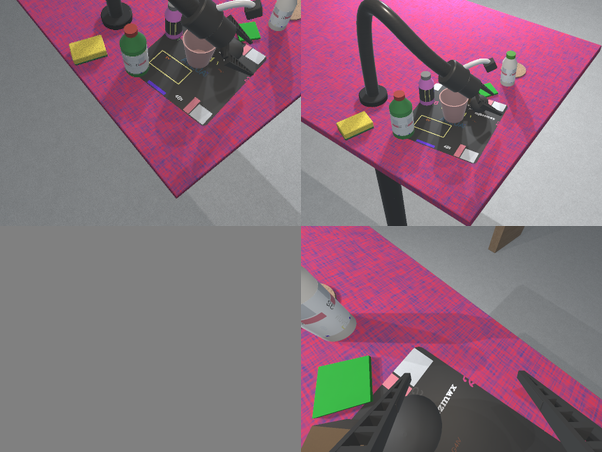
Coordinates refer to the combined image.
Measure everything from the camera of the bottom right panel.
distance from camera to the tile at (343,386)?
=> 15.1 cm.
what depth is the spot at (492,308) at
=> 137.9 cm.
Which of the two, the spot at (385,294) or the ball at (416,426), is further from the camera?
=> The spot at (385,294).
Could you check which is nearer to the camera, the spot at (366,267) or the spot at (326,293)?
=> The spot at (326,293).
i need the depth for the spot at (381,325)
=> 19.7 cm.
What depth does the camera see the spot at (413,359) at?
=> 17.8 cm.
